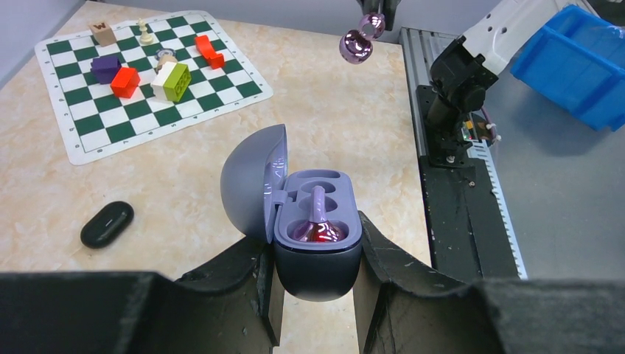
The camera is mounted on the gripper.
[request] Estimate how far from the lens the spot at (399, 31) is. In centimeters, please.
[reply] 77.0 cm
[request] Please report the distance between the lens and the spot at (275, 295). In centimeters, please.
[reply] 11.2 cm
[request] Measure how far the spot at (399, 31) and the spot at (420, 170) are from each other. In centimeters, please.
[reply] 41.9 cm
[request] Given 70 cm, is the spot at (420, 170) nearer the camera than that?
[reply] yes
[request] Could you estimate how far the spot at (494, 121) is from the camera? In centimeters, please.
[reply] 61.0 cm
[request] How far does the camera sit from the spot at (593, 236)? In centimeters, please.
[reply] 48.1 cm
